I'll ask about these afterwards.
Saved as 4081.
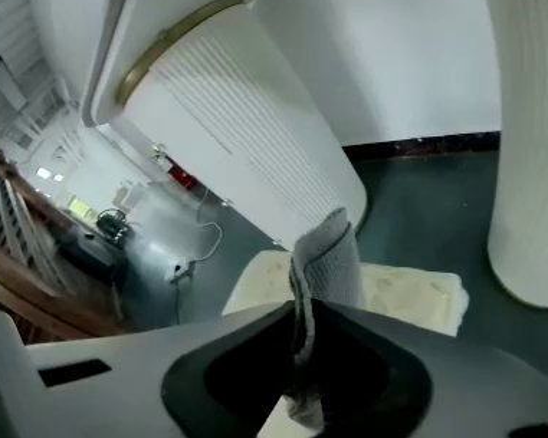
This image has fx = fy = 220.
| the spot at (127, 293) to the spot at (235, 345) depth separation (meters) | 1.58 |
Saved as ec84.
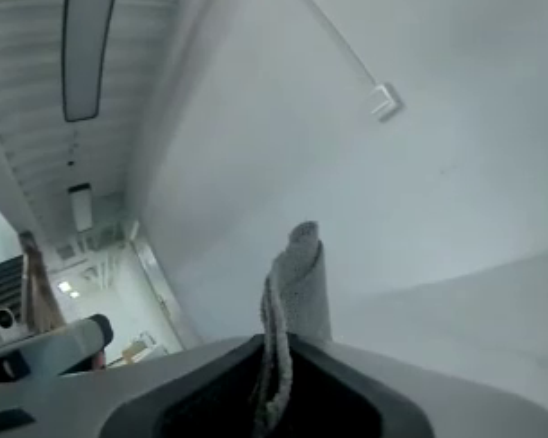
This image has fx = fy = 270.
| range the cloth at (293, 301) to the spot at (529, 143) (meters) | 0.75 |
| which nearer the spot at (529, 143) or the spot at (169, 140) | spot at (529, 143) |
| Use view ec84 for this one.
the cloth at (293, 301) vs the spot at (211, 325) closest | cloth at (293, 301) |
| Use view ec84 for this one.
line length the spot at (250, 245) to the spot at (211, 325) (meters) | 1.37 |
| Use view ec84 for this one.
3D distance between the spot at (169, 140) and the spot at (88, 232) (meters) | 2.46 |
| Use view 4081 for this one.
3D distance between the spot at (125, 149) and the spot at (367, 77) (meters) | 3.45 |
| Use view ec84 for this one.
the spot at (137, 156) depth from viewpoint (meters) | 2.25 |
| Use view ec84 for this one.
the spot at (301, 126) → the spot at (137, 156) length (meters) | 1.86 |
